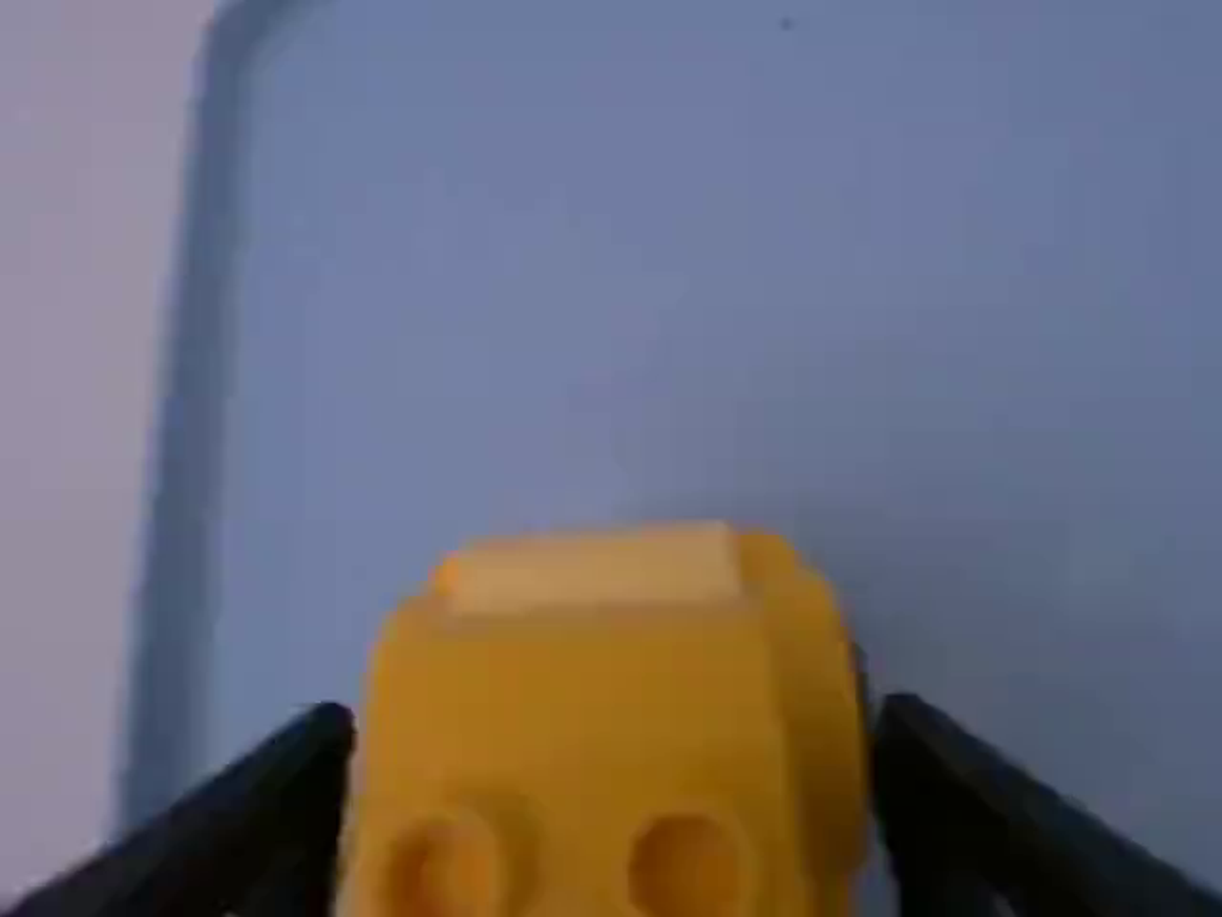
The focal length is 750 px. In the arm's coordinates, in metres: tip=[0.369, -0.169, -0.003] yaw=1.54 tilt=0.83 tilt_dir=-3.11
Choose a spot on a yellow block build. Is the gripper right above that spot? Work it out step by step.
Yellow block build: at (590, 690)
Where the gripper would land: (618, 741)
Offset right in the picture ~ -0.001 m
Offset up in the picture ~ 0.004 m
Picture right, in the arm's axes = (cos(yaw), sin(yaw)) = (cos(1.54), sin(1.54)) = (0.031, 1.000)
Picture up, in the arm's axes = (-sin(yaw), cos(yaw)) = (-1.000, 0.031)
Move = offset right * picture right + offset up * picture up = -0.001 * (0.031, 1.000) + 0.004 * (-1.000, 0.031) = (-0.004, -0.001) m
Target = tip + move = (0.369, -0.169) + (-0.004, -0.001) = (0.365, -0.170) m
Length of the move = sqrt((-0.004)**2 + (-0.001)**2) = 0.004 m
Lined up (within 0.02 m)? 0.004 < 0.02, so yes
